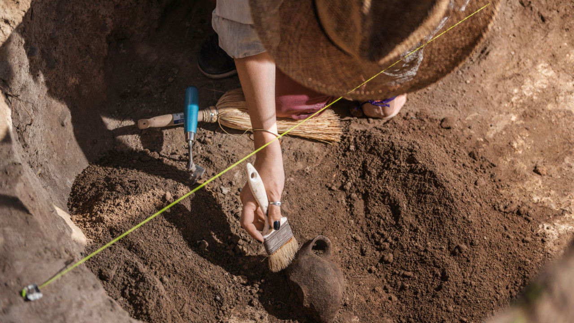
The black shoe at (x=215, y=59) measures 0.11 m across.
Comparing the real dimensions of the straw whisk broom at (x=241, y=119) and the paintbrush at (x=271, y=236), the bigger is the straw whisk broom.
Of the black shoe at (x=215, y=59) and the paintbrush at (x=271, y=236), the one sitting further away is the black shoe.
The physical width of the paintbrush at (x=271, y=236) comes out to 0.05 m.
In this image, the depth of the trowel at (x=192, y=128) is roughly 1.14 m.
